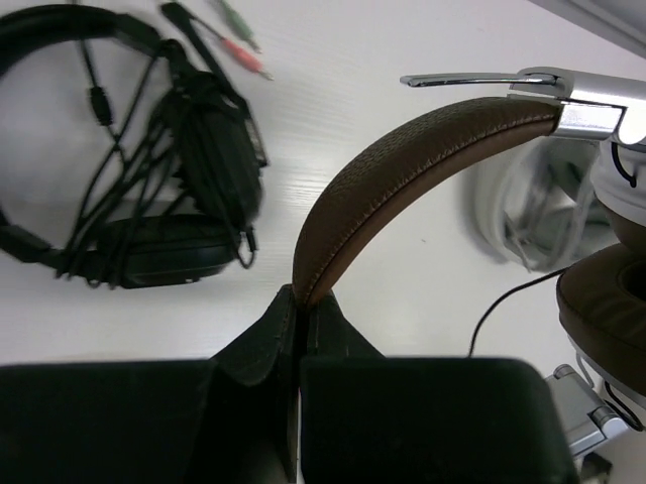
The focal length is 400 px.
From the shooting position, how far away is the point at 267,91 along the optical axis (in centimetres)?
31.4

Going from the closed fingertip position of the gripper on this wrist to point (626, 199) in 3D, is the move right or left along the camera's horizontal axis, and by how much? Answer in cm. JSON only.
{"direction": "right", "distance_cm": 10.5}

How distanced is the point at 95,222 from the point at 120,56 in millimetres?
112

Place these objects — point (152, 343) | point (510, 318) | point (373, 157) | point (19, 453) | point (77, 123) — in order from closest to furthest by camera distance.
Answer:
point (19, 453), point (373, 157), point (77, 123), point (152, 343), point (510, 318)

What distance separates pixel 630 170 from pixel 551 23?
17.00 inches

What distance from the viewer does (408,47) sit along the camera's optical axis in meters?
0.367

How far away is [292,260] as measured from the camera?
35.3 centimetres

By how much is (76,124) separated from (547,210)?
1.596ft

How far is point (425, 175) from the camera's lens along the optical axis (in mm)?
98

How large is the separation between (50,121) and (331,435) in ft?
0.982

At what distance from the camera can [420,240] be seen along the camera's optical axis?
421 mm

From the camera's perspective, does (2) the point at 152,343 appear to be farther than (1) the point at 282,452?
Yes

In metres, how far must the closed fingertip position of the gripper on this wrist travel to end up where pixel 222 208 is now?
0.116

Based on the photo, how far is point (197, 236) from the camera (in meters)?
0.237

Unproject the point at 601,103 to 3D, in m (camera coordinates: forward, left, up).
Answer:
(0.101, -0.071, 0.036)

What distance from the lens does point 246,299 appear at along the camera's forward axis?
0.340 m

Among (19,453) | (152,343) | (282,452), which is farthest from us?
(152,343)

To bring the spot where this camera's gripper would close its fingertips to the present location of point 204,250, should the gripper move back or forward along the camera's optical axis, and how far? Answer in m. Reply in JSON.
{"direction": "forward", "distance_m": 0.091}

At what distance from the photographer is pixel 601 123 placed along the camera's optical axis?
104 mm

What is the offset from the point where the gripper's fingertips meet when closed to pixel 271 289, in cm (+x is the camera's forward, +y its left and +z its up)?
(20.0, 4.2, -2.3)

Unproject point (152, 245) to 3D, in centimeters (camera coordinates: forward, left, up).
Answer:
(22.8, 10.0, -0.2)

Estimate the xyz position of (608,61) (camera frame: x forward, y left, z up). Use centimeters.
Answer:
(51.6, -37.1, 23.9)

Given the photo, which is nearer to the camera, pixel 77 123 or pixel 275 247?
pixel 77 123

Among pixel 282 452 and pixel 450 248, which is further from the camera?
pixel 450 248

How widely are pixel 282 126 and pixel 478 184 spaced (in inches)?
8.94

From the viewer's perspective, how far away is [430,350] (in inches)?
18.19

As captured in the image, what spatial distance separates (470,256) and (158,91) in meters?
0.364
